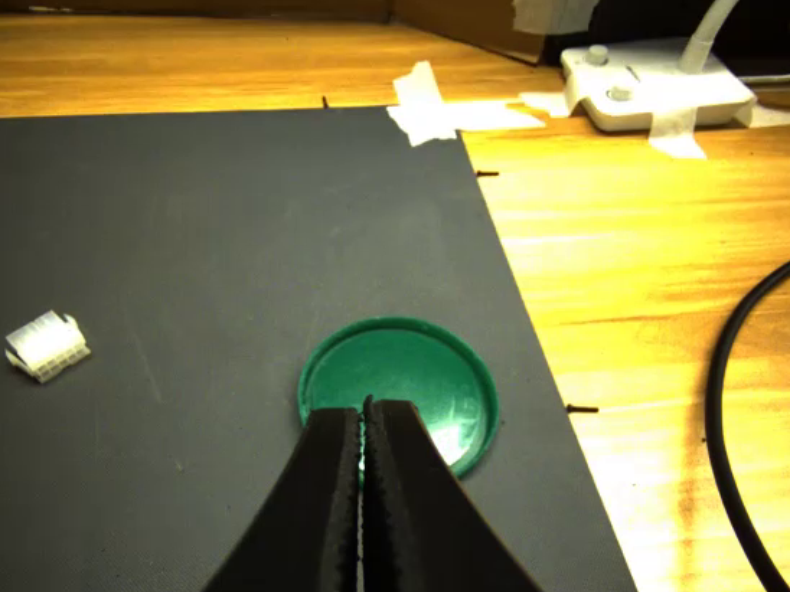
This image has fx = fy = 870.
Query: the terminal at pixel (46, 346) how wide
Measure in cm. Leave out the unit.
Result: 2.7
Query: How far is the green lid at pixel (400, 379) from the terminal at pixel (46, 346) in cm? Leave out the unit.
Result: 13.5
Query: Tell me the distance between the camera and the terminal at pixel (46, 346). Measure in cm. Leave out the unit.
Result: 33.4
